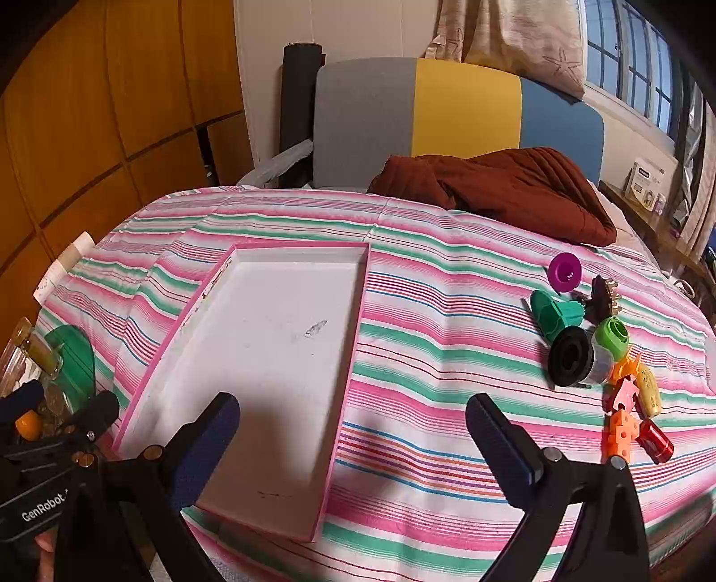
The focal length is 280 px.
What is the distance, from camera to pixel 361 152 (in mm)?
885

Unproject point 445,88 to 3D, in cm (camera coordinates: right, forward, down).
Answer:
(31.8, 65.9, -75.8)

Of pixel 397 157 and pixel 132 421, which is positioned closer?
pixel 132 421

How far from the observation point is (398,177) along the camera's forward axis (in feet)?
1.49

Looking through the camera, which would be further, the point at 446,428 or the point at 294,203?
the point at 294,203

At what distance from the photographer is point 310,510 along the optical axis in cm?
15.2

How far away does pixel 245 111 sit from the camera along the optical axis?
1.09m

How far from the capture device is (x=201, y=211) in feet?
1.68

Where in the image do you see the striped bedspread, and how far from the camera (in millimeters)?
(448, 358), 247 millimeters

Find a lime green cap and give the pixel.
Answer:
[612,337]

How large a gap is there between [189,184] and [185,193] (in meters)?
0.43

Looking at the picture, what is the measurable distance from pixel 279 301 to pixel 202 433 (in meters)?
0.23

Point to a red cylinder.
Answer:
(656,441)

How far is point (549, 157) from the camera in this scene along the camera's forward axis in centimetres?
44.5

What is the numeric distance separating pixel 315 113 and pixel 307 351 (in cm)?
99.8

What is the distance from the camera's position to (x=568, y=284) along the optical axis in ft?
0.93

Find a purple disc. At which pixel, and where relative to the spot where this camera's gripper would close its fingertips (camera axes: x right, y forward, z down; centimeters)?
(565, 272), offset (29.4, 16.3, -9.2)

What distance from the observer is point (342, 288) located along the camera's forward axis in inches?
12.08

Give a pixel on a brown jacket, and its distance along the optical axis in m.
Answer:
(515, 188), 0.415 m

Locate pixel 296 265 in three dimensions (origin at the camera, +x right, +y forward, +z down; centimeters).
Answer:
(-7.0, 34.3, -5.9)

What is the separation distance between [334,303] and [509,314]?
0.642 ft

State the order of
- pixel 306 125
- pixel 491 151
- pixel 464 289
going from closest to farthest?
pixel 464 289, pixel 491 151, pixel 306 125
